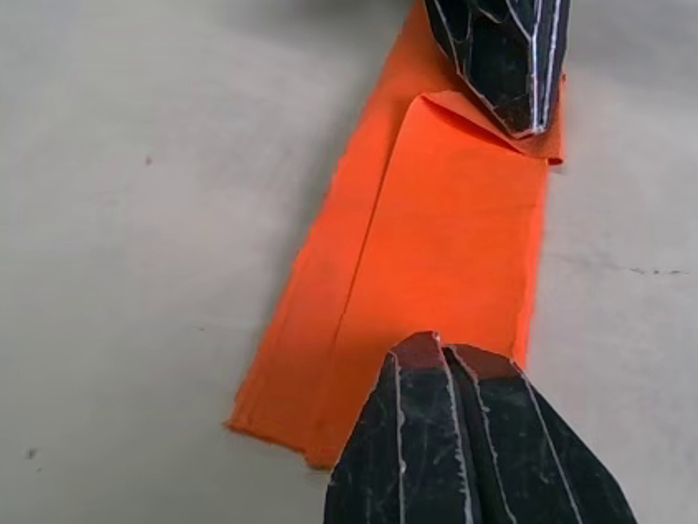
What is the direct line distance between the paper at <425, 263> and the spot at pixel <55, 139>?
About 70 millimetres.
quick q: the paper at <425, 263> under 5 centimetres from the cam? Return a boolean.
False
